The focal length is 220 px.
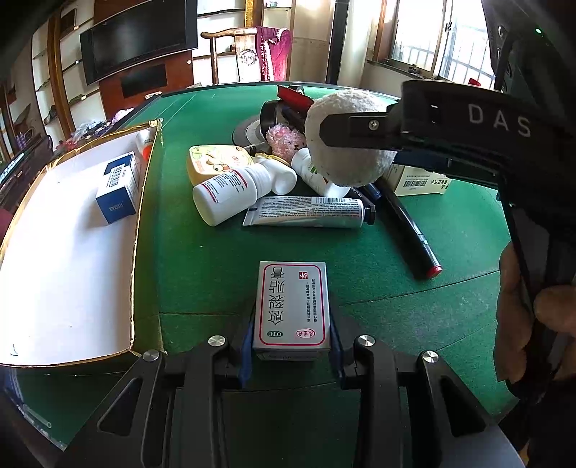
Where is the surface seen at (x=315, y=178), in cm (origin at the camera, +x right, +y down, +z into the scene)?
(2.3, -5.7, 18.3)

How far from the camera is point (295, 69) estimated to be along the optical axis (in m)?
1.60

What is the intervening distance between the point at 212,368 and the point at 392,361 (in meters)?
0.06

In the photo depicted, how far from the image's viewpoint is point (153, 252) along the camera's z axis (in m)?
0.15

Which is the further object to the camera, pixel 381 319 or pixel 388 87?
pixel 388 87

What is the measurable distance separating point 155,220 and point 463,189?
400 millimetres

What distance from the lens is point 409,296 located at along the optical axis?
143mm

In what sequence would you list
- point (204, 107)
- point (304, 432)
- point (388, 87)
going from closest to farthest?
point (304, 432)
point (204, 107)
point (388, 87)

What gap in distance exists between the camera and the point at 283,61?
88.0 cm

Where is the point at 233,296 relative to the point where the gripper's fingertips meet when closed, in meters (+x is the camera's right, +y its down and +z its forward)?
(-0.035, -0.001, 0.007)

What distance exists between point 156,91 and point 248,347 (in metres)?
2.38

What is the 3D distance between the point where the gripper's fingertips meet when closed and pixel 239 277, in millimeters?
38

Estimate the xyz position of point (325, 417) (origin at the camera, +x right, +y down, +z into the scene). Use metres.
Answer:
(0.021, 0.095, 0.094)

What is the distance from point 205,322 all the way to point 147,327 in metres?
0.04

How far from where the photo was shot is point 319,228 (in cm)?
17.7

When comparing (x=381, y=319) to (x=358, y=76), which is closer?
(x=381, y=319)

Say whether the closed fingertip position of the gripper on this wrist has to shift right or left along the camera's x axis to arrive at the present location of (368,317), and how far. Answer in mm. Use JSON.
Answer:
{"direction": "right", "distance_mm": 53}

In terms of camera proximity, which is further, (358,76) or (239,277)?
(358,76)

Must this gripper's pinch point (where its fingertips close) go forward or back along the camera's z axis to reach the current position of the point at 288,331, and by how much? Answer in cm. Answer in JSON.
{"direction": "back", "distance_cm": 3.8}

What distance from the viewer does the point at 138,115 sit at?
41.7 centimetres

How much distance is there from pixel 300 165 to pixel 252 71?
3.566 ft

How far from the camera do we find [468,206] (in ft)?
0.74

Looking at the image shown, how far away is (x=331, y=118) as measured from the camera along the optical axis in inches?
3.75

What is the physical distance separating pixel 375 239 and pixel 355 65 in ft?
6.29

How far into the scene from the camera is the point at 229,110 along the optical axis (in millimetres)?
386

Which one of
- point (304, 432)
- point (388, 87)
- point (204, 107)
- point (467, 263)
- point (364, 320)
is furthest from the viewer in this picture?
point (388, 87)

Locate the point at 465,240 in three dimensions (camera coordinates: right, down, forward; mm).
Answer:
(193, -4, 184)
